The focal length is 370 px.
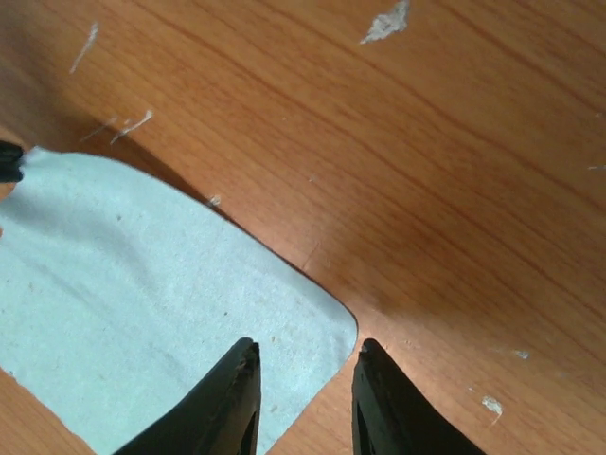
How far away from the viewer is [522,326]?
0.10m

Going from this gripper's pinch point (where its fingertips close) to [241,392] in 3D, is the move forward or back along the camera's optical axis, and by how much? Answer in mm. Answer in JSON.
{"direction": "back", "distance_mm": 26}

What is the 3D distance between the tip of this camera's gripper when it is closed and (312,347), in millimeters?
25

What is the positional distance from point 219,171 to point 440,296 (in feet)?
0.25

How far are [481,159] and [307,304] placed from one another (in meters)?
0.07

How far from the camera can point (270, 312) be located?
0.12 m

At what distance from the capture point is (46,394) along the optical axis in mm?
168

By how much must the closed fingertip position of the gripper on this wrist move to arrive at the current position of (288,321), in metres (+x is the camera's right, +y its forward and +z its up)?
(-0.006, 0.025, 0.001)

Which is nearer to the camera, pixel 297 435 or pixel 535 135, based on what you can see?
pixel 535 135

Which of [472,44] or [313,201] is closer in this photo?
[472,44]

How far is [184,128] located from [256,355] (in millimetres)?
73

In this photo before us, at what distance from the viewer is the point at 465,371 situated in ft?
0.35

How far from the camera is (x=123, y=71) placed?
0.389ft

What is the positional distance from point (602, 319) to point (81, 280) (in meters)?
0.17

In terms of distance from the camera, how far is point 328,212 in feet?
0.36

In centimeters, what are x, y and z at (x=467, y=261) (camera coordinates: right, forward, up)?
(4.4, 10.0, -1.0)

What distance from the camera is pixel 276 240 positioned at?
0.12 metres

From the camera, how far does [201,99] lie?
113mm

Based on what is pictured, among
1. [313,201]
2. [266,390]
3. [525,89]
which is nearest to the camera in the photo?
[525,89]

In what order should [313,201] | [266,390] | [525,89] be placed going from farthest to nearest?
[266,390]
[313,201]
[525,89]

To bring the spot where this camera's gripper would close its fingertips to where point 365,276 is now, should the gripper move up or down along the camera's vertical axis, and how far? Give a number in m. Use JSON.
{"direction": "up", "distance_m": 0.018}

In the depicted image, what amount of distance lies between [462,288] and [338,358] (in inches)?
1.74

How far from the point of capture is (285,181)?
11.0cm

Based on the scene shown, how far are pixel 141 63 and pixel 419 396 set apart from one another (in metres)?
0.12

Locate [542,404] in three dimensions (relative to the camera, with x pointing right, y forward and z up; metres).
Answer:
(0.067, 0.102, -0.050)

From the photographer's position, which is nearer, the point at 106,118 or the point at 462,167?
the point at 462,167

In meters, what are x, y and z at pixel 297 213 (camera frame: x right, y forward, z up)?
(-0.001, 0.111, 0.004)
